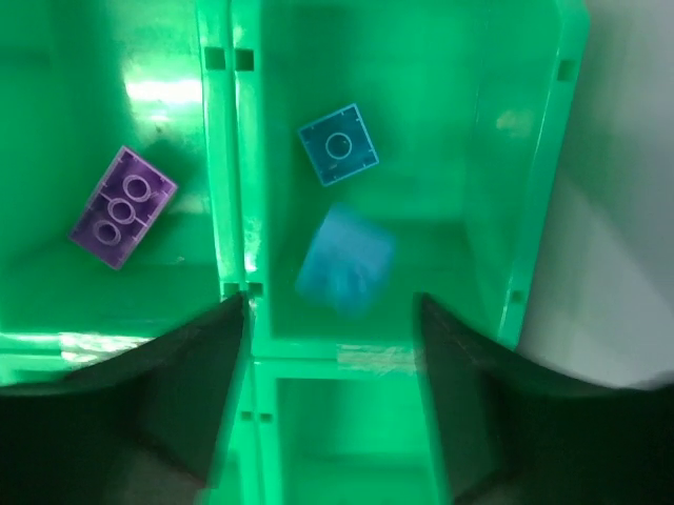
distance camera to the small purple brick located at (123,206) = 22.0 centimetres
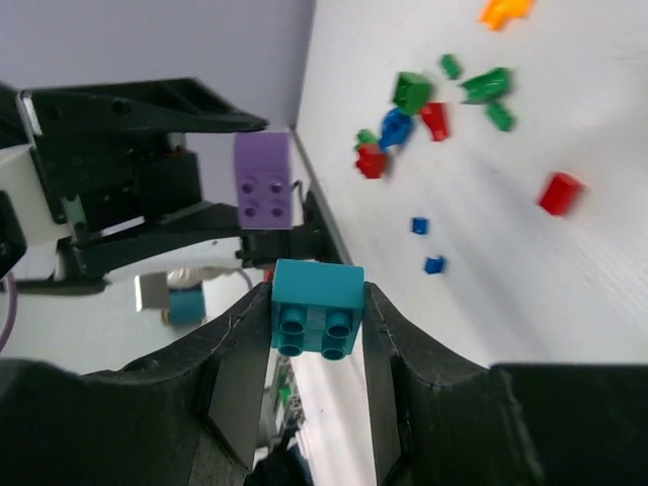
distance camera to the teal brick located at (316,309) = 13.4 centimetres
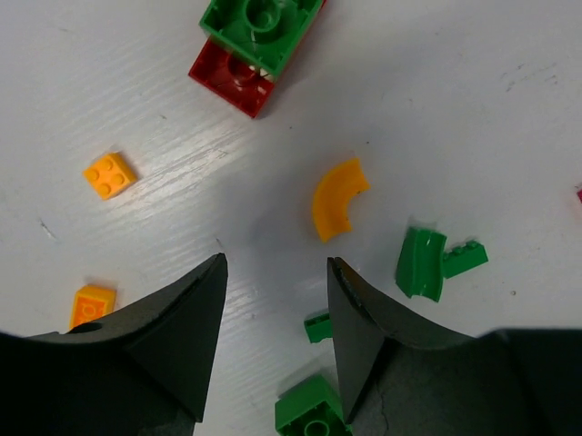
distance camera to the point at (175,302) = 9.2 centimetres
